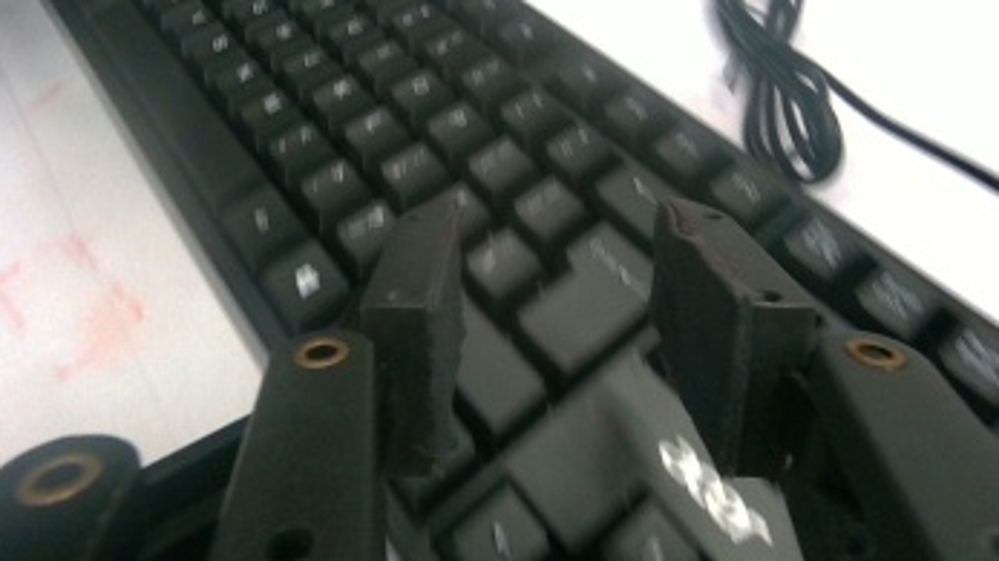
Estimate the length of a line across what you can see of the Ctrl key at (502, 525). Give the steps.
Physical size: about 1.5 cm
Edge pixels: (459, 525), (539, 525)
Size in the image = 539 - 459 = 80 px
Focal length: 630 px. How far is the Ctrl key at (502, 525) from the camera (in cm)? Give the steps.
Distance = focal length * physical size / size in the image = 630 * 1.5 / 80 = 11.8 cm
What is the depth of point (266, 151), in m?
0.176
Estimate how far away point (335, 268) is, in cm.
15.0
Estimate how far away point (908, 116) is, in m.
0.205
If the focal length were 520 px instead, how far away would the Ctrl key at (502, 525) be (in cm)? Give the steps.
Distance = focal length * physical size / size in the image = 520 * 1.5 / 80 = 9.8 cm
